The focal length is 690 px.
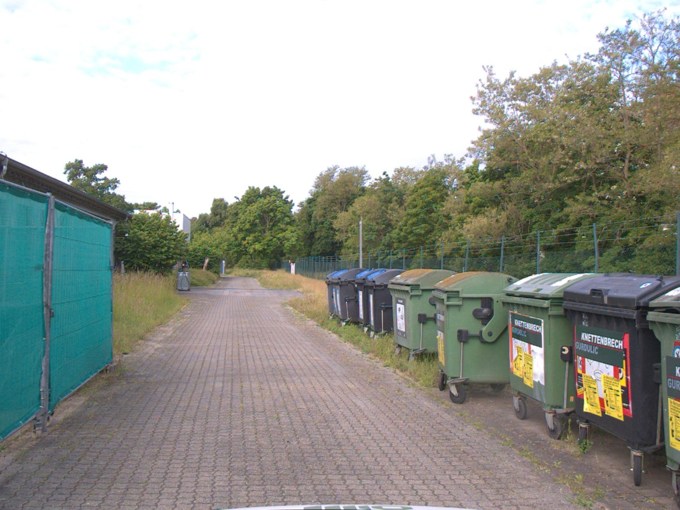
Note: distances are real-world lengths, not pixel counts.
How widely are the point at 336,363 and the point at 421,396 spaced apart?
9.81ft

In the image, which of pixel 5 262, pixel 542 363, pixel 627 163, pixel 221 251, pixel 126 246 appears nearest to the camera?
pixel 5 262

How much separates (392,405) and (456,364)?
879 mm

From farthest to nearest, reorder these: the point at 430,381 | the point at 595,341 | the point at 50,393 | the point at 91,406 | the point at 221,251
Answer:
the point at 221,251 → the point at 430,381 → the point at 91,406 → the point at 50,393 → the point at 595,341

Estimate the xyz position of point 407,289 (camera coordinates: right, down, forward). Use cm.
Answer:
(102, 50, 1038)

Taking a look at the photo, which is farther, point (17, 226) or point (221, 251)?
point (221, 251)

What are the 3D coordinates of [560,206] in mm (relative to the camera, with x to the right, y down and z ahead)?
(14670, -3061, 45996)

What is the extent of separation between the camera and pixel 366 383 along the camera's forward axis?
9.04 meters

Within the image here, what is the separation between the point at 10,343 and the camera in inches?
194

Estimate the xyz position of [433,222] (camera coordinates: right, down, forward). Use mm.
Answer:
(9283, -3018, 68167)

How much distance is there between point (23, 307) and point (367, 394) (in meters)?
4.25

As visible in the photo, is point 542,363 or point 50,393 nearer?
point 50,393

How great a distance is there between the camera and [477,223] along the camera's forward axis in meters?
47.4

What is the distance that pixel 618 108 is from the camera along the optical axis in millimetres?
38817

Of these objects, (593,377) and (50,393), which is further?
(50,393)

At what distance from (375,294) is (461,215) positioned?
4530 cm

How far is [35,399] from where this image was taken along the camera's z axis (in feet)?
18.4

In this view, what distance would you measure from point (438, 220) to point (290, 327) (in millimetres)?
47138

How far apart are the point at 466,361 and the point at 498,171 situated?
49.4 m

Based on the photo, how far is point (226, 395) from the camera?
779cm

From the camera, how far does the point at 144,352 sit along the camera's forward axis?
11.9 metres

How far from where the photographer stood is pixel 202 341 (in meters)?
14.1

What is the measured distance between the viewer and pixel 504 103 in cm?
4843
